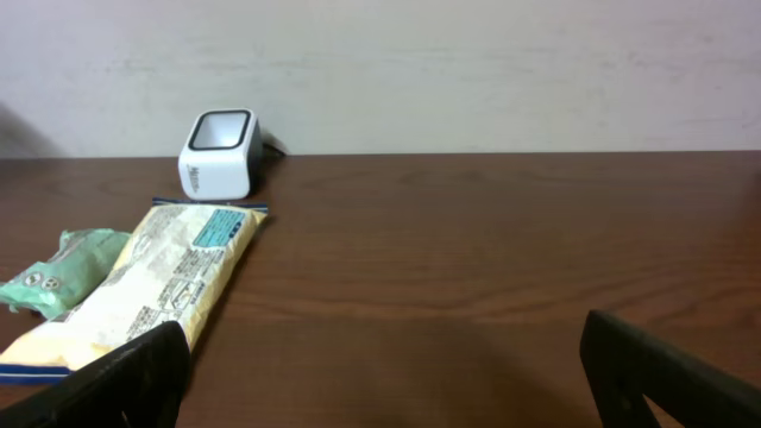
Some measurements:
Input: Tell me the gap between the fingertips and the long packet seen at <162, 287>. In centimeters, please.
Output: 28.7 centimeters
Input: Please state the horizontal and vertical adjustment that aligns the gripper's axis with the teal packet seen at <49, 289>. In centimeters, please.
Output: 27.5 centimeters left; 12.0 centimeters down
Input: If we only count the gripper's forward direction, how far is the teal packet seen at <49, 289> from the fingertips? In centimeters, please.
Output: 19.0 centimeters
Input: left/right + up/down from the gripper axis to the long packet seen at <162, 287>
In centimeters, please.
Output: 17.9 centimeters left; 11.7 centimeters down
